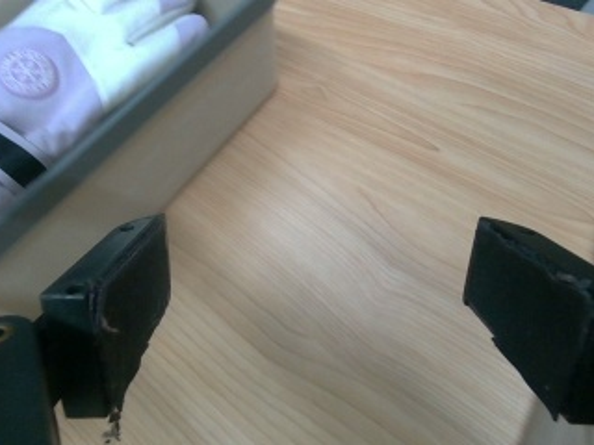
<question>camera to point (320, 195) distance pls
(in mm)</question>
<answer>Approximately 261 mm.</answer>
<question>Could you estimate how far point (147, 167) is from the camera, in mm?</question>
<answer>Depth: 224 mm.</answer>
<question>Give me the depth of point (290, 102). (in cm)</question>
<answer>That's 30.6 cm.</answer>
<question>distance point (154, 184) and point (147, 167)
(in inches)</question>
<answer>My estimate is 0.7 in.</answer>
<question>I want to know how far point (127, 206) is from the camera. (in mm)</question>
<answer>Roughly 227 mm from the viewpoint.</answer>
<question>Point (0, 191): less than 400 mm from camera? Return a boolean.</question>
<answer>true</answer>
